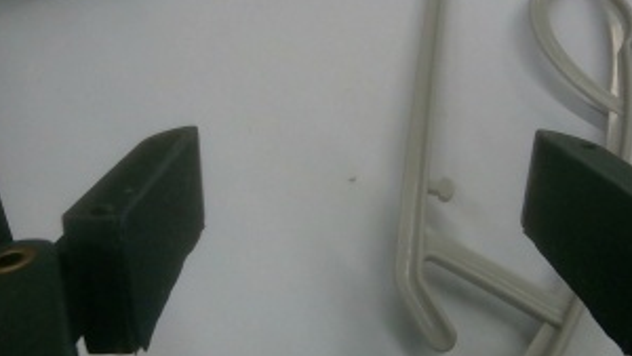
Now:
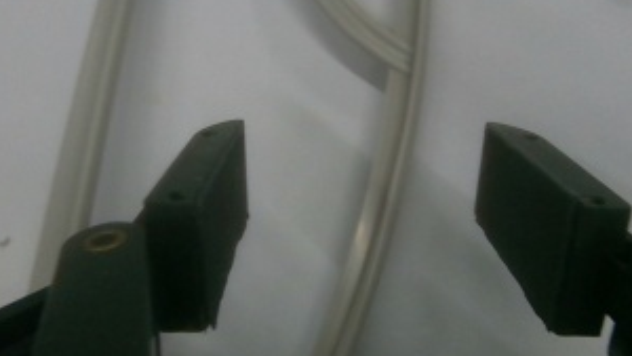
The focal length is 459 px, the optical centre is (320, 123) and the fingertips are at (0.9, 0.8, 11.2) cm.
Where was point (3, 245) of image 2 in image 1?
[351, 180]
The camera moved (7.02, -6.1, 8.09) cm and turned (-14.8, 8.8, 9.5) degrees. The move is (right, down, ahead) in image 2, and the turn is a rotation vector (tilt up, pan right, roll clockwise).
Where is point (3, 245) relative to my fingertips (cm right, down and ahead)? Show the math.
Match in image 1: (351, 180)
Lens distortion: small
Without the rotation = (351, 180) rotated by (14.8, -8.8, -9.5) degrees = (279, 61)
Disparity in x = 279 - 3 = 276 px
Pixels from centre = 279 - 320 = -41 px
Depth = (focal length · move right - pixels from centre · move ahead) / disparity = (459 · 7.02 - (-41) · 8.09) / 276 = (3222.18 - (-331.69)) / 276 = 3553.87 / 276 = 12.9 cm
Right of the camera = (x - centre x) · depth / focal length = (3 - 320) · 12.9 / 459 = -8.9 cm
Down from the camera = (y - centre y) · depth / focal length = (245 - 123) · 12.9 / 459 = 3.4 cm
From the fingertips = (right, down, depth) - fingertips = (-8.9, 3.4, 12.9) - (0.9, 0.8, 11.2) = (-9.8, 2.6, 1.7) cm
Between the fingers? no
